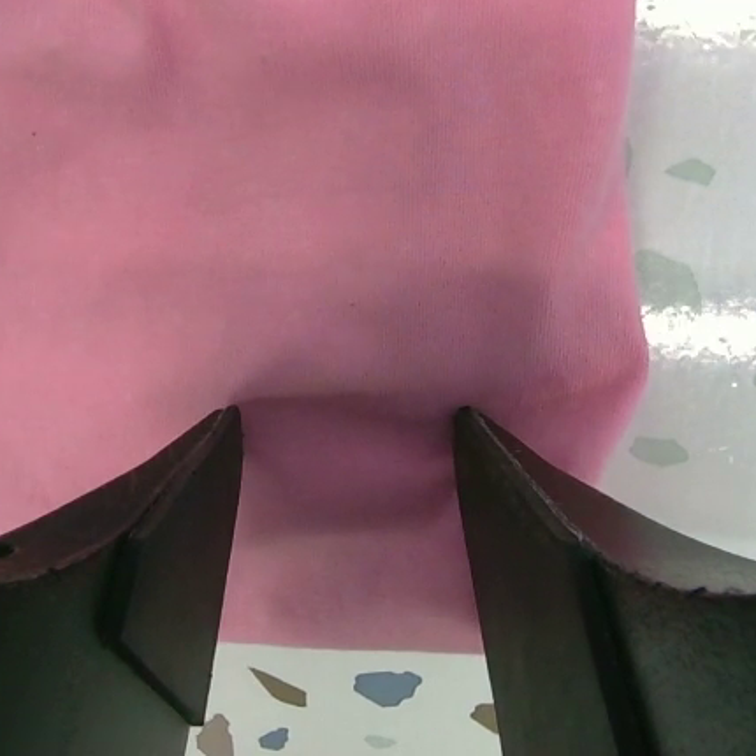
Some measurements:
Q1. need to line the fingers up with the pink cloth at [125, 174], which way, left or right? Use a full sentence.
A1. With the gripper as reference, the pink cloth at [125, 174] sits to the left.

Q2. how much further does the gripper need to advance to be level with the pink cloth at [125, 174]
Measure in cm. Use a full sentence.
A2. Ignoring sideways offset, the pink cloth at [125, 174] is ahead of the fingertips along the gripper's axis by 3.2cm.

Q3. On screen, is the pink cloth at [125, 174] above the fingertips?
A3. Yes.

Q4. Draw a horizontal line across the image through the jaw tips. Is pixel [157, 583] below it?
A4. Yes.

